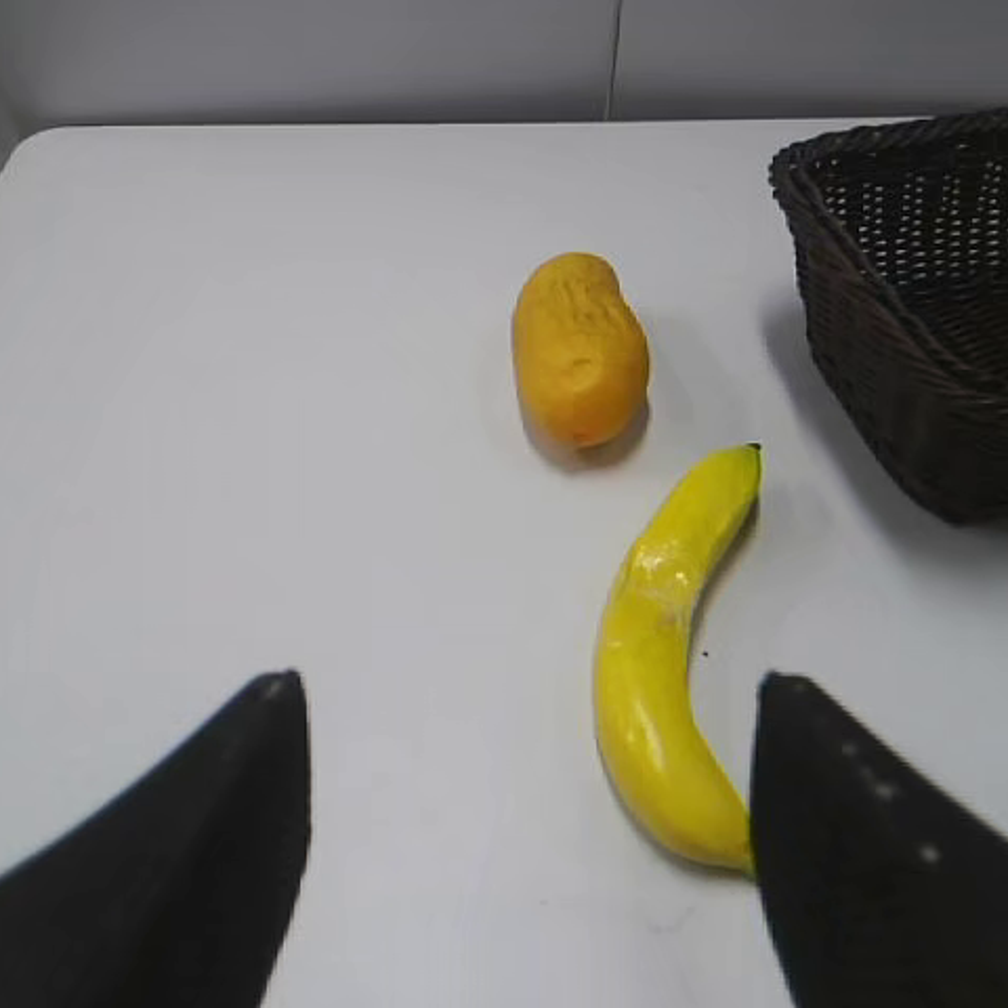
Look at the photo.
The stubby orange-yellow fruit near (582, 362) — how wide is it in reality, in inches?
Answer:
Looks like 2.3 inches.
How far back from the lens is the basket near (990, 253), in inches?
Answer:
20.9 inches from the camera.
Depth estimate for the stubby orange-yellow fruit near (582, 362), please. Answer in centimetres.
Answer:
I'd estimate 45.2 centimetres.
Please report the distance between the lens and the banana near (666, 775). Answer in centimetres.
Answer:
Roughly 34.1 centimetres from the viewpoint.
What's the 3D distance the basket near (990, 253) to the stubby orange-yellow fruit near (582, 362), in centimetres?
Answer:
They're about 23.6 centimetres apart.
